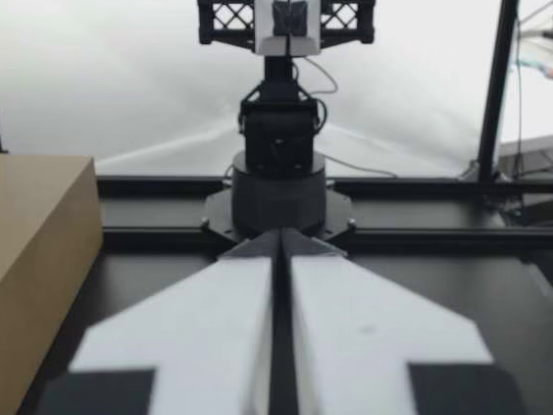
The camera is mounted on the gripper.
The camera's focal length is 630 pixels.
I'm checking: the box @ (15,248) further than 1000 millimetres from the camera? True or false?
False
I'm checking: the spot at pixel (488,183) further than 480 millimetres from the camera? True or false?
True
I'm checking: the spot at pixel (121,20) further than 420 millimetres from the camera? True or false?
True
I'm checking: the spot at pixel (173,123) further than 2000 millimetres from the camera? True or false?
False
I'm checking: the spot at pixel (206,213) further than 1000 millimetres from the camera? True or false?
False
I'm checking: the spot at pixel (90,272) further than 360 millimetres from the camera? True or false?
True
